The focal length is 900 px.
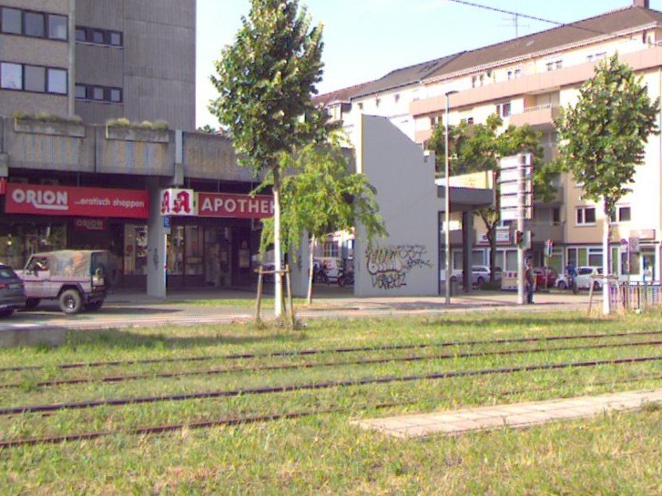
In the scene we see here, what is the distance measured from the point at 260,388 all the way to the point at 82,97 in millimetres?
49472

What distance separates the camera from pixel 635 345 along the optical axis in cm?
1431

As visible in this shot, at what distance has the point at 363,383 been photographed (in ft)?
32.1

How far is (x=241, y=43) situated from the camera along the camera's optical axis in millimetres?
17587

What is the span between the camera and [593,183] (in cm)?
2419

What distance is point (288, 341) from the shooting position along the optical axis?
13.9m

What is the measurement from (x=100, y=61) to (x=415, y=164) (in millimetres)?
23255

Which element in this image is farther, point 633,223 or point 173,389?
point 633,223

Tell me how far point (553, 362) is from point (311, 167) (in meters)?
21.4

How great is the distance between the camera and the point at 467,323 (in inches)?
725

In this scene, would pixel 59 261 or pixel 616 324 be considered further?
pixel 59 261

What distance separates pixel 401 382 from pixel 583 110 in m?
15.7

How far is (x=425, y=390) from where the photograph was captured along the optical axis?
31.2 feet

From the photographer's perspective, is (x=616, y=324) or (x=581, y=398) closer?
(x=581, y=398)

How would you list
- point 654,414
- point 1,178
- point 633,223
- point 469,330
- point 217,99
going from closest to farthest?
point 654,414
point 469,330
point 217,99
point 1,178
point 633,223

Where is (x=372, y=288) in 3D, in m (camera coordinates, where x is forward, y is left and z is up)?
(41.84, -1.86, -1.81)

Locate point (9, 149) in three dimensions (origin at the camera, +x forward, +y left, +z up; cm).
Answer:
(3216, 1189, 350)

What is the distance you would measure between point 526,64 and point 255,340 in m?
61.1

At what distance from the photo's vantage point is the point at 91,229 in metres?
41.3

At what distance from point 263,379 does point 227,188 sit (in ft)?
98.4

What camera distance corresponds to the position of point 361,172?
114 ft

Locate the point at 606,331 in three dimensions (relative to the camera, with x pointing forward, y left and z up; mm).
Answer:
(17372, -5132, -1501)

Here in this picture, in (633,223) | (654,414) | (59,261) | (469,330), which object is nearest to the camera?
(654,414)
